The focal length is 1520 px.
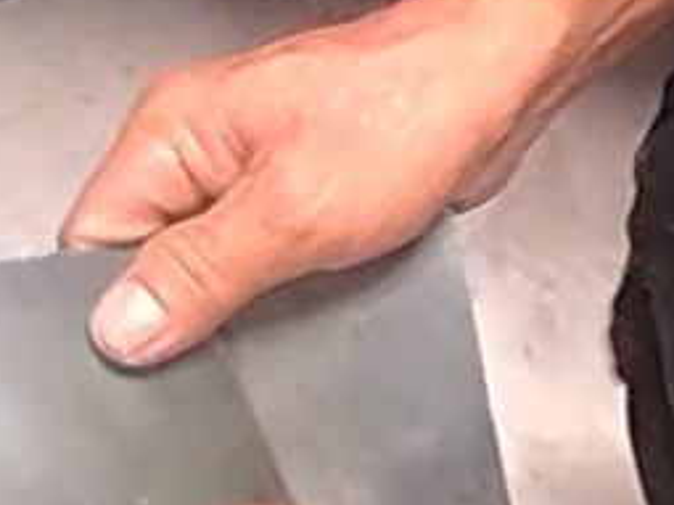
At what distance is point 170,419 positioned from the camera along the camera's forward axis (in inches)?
14.73

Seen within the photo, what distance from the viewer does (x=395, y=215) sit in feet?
1.223

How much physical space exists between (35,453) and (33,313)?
0.035 m

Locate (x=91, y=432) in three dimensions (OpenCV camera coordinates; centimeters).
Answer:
(-5.9, 4.3, 36.7)

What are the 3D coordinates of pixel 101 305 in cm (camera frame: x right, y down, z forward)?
(-5.8, 1.3, 37.6)

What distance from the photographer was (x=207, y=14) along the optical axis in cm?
162.9

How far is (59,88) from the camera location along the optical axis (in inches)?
62.47

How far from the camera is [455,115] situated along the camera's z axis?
37.5 centimetres

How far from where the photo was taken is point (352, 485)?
0.387m

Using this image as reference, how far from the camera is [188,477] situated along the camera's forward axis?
370 mm

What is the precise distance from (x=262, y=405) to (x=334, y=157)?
2.76 inches

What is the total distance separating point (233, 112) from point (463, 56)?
2.31 inches

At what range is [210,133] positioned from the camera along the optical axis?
377 millimetres

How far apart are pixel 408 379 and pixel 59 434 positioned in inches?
3.56

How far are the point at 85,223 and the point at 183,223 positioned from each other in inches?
0.99

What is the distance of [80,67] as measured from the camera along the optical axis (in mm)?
1595

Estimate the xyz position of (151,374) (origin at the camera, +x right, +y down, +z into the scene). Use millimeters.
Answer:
(-46, 30, 377)

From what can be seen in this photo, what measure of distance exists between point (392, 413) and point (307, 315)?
0.034 metres
